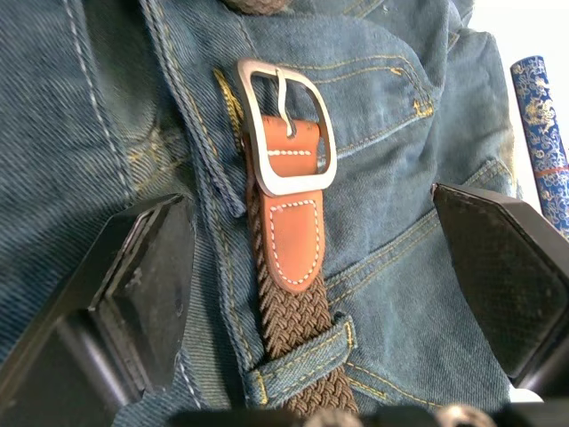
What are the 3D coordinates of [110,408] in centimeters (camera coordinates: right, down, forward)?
(-3.1, 3.6, 6.2)

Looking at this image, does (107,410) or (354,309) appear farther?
(354,309)

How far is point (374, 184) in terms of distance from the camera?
0.174 meters

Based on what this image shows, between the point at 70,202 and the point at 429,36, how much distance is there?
0.254m

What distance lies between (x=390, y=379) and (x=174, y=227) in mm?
135

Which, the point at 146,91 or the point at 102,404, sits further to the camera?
the point at 146,91

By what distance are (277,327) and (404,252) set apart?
11.1 cm

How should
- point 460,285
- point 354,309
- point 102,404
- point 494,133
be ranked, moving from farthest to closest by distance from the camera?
point 494,133 → point 354,309 → point 460,285 → point 102,404

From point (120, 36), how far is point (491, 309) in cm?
11.9

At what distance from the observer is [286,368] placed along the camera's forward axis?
11.0 cm

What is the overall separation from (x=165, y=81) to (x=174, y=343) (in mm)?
72

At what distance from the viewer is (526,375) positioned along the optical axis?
6.6 centimetres

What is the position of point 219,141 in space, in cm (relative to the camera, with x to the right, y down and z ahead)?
(-2.0, -2.1, 10.9)

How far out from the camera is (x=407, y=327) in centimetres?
18.2

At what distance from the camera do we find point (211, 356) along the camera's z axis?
10.5cm

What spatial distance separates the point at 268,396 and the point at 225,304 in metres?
0.030

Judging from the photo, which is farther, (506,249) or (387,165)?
(387,165)

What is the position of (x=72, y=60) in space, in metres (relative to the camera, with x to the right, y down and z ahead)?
(-0.054, -0.038, 0.088)

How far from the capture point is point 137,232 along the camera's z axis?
70mm

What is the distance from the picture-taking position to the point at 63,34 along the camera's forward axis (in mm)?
87

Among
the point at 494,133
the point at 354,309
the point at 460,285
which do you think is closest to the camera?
the point at 460,285

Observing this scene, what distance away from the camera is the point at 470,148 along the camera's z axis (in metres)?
0.269

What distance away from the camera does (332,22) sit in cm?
16.6
